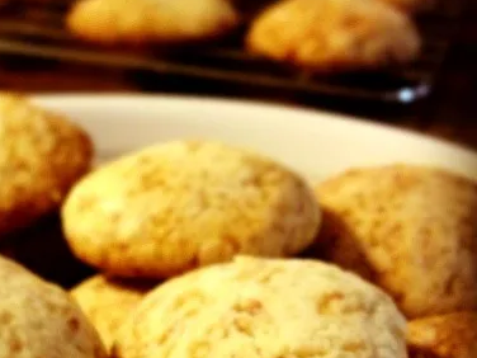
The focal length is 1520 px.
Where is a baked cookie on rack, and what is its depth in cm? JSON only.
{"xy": [335, 32], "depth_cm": 47.0}
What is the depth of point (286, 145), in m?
0.431
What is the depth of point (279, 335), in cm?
30.0
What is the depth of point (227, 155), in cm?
35.0
